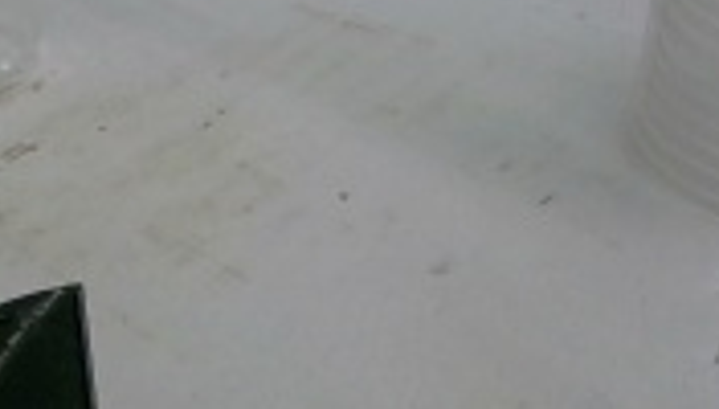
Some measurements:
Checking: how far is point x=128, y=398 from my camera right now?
It's about 0.154m away.
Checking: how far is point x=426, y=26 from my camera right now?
It's about 0.259m away.
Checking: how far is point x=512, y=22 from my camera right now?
It's about 0.260m away.
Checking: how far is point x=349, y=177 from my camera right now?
It's about 0.204m away.
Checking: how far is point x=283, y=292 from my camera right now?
It's about 0.174m away.
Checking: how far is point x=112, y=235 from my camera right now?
It's about 0.190m away.
